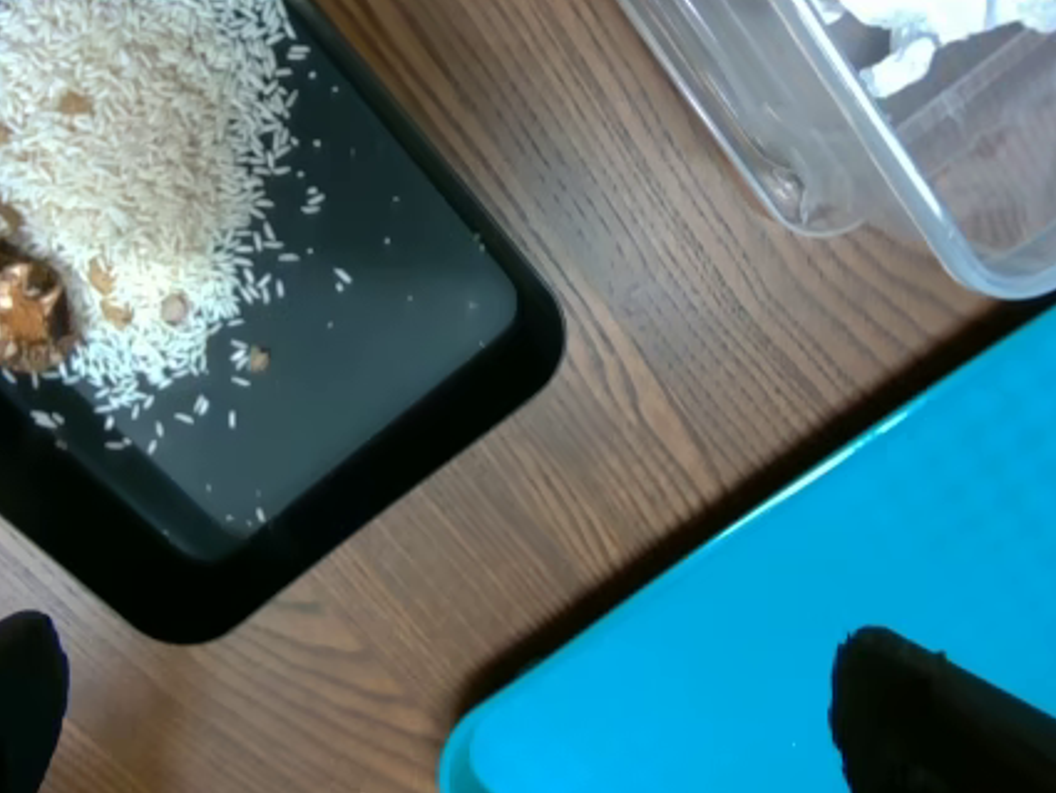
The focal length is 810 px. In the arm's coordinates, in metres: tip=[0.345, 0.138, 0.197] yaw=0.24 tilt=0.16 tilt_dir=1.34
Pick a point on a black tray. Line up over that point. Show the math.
Black tray: at (413, 356)
Where the gripper would land: (411, 292)
Offset right in the image ≈ 0.000 m
Offset up in the image ≈ -0.025 m
Image right, in the arm's axes = (cos(yaw), sin(yaw)) = (cos(0.24), sin(0.24)) = (0.971, 0.238)
Image up, in the arm's axes = (-sin(yaw), cos(yaw)) = (-0.238, 0.971)
Move = offset right × image right + offset up × image up = 0.000 × (0.971, 0.238) + (-0.025) × (-0.238, 0.971) = (0.006, -0.024) m
Target = tip + move = (0.345, 0.138) + (0.006, -0.024) = (0.351, 0.114) m
Distance to move = √(0.006² + (-0.024)²) = 0.025 m
Lined up to begin with (within 0.02 m)? 0.025 ≥ 0.02, so no
